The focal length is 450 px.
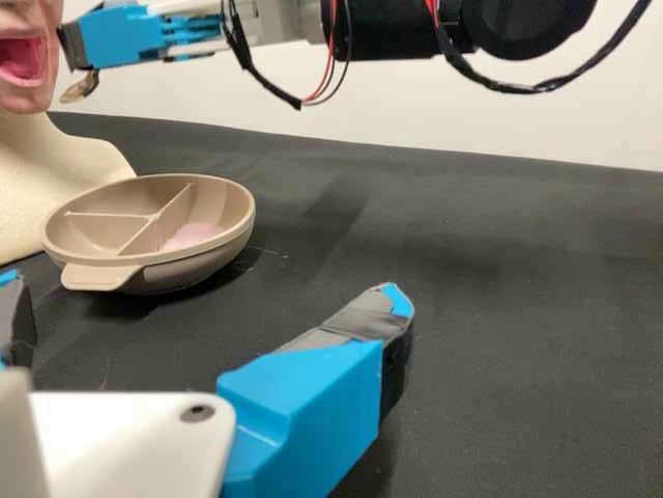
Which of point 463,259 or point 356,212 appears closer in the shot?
point 463,259

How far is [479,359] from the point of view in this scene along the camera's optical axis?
285 mm

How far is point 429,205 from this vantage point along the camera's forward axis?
0.47 meters

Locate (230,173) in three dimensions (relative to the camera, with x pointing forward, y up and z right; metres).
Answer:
(0.565, 0.094, -0.126)

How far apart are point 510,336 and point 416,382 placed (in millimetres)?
78

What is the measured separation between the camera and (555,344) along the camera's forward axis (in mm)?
295

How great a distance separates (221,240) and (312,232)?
0.12 meters

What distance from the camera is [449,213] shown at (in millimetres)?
456

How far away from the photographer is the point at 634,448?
0.23m

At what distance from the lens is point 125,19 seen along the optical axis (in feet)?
0.96

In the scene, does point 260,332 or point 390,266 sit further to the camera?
point 390,266

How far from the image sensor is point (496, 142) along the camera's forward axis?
2.021 feet

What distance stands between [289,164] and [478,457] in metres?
0.44

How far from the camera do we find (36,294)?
0.35 metres

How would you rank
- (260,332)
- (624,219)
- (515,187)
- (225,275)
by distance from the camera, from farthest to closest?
(515,187) → (624,219) → (225,275) → (260,332)

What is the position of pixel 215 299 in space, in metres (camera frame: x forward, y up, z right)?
(0.341, -0.038, -0.087)

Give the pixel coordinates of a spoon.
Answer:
(79,87)

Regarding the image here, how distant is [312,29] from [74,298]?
25.9cm
